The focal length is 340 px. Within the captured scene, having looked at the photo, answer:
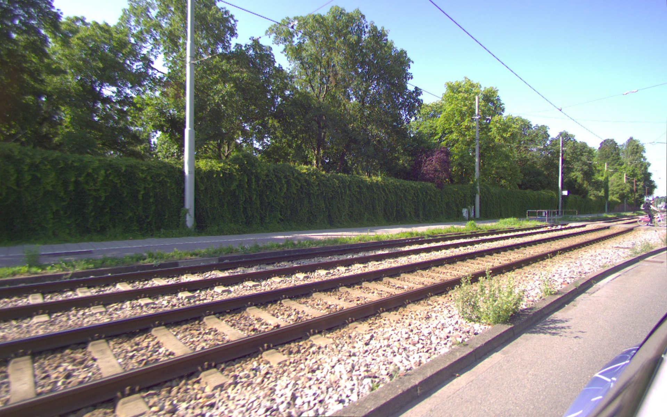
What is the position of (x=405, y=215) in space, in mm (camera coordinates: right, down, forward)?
(5143, 709, 23173)

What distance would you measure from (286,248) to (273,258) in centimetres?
153

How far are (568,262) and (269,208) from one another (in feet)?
37.6

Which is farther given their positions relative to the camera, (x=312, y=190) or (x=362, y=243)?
(x=312, y=190)

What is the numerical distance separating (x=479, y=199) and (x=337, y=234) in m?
19.8

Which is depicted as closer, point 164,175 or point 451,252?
point 451,252

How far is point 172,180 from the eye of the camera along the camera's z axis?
43.1 ft

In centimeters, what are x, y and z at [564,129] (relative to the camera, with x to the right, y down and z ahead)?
(3321, -1013, 4858)

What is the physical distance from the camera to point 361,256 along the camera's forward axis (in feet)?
30.1

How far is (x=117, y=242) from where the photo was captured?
10780mm

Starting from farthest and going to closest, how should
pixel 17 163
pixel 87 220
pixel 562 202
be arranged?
1. pixel 562 202
2. pixel 87 220
3. pixel 17 163

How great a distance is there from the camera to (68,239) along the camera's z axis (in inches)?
419

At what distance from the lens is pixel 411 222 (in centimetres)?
2306

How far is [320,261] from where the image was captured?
31.1 ft

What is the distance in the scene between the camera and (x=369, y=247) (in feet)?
38.4

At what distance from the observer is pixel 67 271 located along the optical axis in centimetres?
695

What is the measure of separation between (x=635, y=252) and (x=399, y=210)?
44.2ft

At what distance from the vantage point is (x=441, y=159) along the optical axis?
26.5 metres

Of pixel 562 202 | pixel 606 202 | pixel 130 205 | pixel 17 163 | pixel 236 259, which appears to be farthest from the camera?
pixel 606 202

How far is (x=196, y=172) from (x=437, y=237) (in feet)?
33.6

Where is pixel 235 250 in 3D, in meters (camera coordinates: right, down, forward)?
(-2.65, 1.26, 9.80)

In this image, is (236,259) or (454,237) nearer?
(236,259)

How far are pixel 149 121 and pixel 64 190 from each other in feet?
36.5
